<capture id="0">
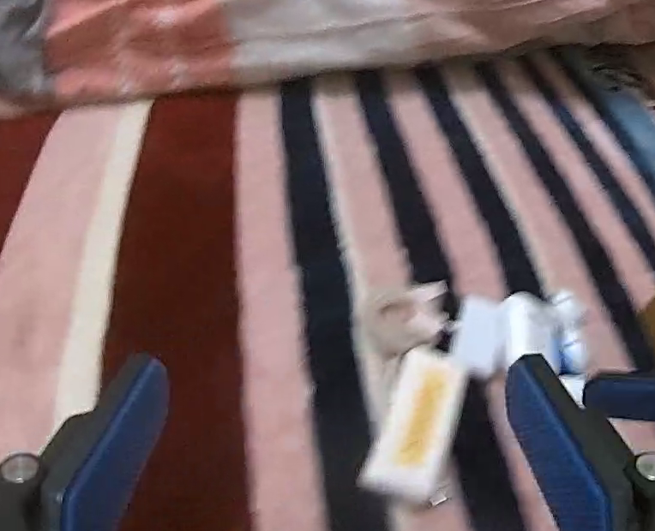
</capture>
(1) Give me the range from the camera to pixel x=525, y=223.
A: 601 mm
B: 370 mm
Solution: B: 370 mm
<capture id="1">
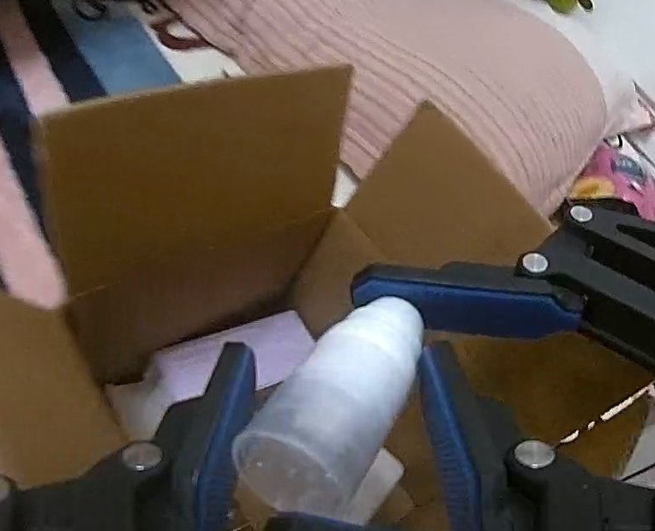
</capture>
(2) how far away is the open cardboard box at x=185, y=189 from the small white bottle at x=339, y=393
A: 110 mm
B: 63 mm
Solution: A: 110 mm
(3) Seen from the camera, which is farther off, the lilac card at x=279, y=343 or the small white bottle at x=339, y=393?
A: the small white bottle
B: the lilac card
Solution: B: the lilac card
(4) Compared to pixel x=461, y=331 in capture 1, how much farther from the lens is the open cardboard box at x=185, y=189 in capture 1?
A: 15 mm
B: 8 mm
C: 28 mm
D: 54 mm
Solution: D: 54 mm
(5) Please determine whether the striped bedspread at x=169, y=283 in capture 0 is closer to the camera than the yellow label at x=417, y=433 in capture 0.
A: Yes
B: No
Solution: B: No
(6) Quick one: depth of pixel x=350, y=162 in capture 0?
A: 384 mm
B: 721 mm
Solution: A: 384 mm
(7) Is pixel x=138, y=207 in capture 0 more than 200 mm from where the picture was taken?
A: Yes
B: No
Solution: A: Yes
